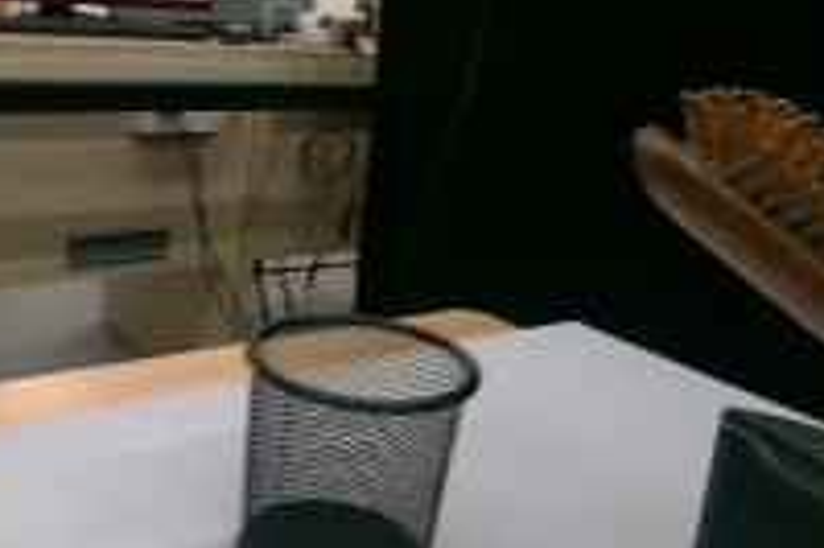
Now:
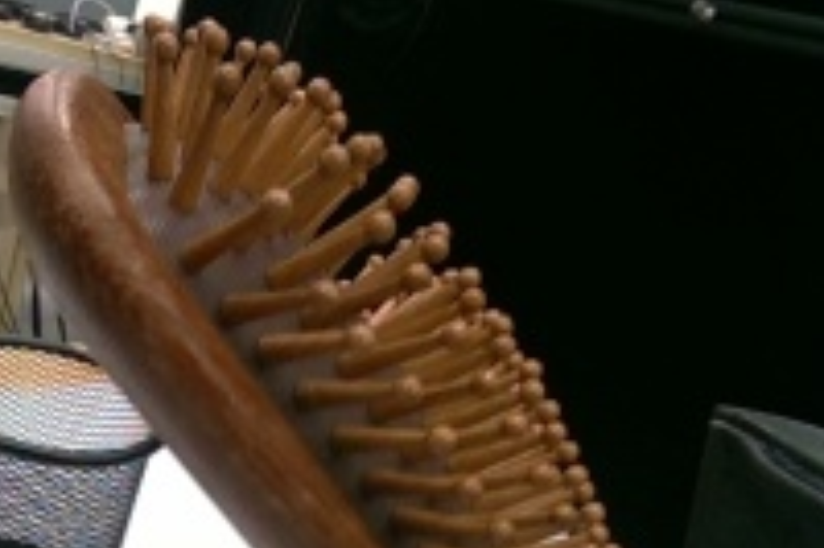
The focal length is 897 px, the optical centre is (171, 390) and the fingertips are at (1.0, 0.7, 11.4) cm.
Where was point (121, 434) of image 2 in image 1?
[440, 383]
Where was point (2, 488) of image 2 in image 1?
[337, 442]
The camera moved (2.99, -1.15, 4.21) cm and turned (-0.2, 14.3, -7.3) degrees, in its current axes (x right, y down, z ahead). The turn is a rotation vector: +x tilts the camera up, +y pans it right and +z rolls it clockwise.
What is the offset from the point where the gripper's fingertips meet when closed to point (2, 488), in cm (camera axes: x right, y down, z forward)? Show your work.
Match in image 1: (337, 442)
Lens distortion: small
Without the rotation = (337, 442) rotated by (0.2, -14.3, 7.3) degrees = (104, 444)
Disparity in x = 104 - 2 = 102 px
Pixels from centre = 104 - 171 = -67 px
Depth = (focal length * move right - pixels from centre * move ahead) / disparity = (897 * 2.99 - (-67) * 4.21) / 102 = (2682.03 - (-282.07)) / 102 = 2964.1 / 102 = 29.1 cm
Right of the camera = (x - centre x) * depth / focal length = (2 - 171) * 29.1 / 897 = -5.5 cm
Down from the camera = (y - centre y) * depth / focal length = (488 - 390) * 29.1 / 897 = 3.2 cm
From the fingertips = (right, down, depth) - fingertips = (-5.5, 3.2, 29.1) - (1.0, 0.7, 11.4) = (-6.5, 2.5, 17.7) cm
Between the fingers? no
